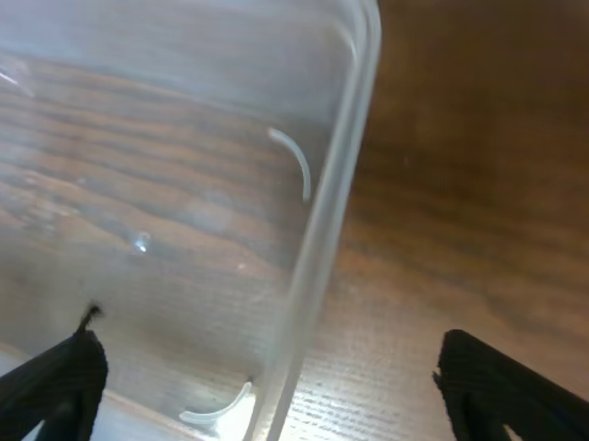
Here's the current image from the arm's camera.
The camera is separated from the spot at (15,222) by 21.4 centimeters.
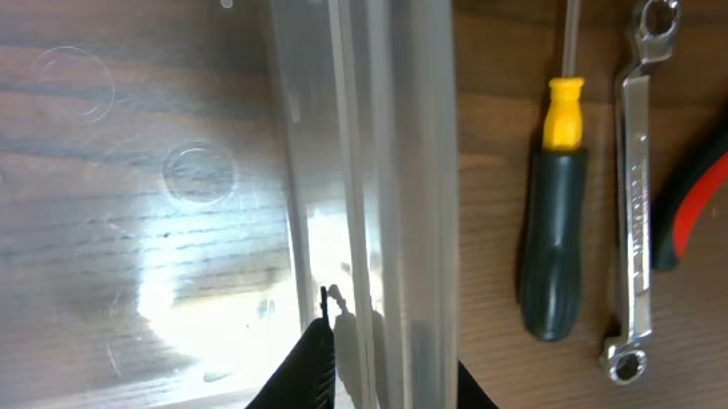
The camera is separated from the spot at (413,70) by 13.6 centimeters.
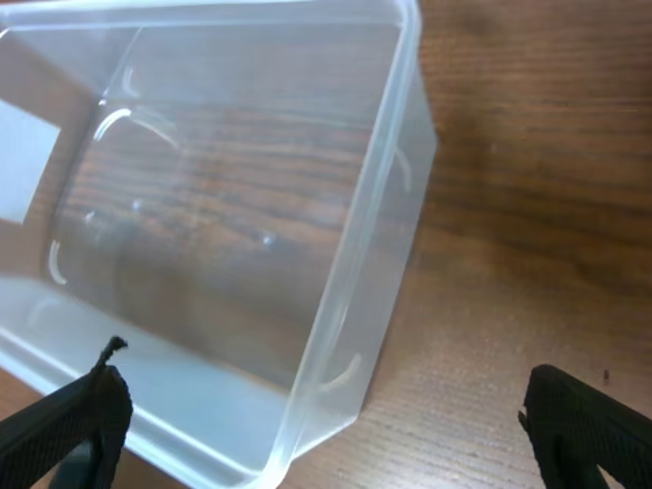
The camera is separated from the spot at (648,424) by 6.8 centimeters.
